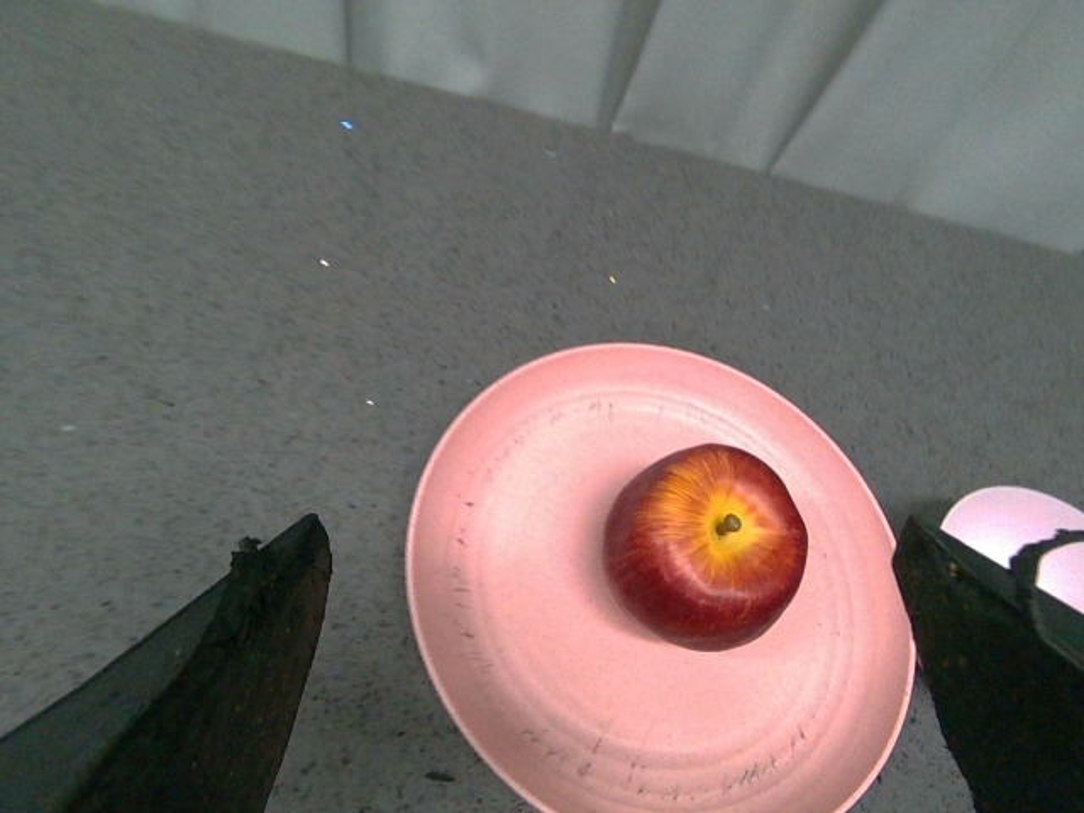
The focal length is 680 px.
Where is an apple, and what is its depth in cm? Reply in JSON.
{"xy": [707, 542], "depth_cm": 24.7}
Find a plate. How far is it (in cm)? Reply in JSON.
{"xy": [510, 561], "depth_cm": 30.1}
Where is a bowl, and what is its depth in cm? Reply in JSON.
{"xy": [1012, 517], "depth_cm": 33.4}
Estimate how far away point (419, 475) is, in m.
0.323
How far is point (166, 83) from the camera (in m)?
0.446
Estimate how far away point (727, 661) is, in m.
0.297
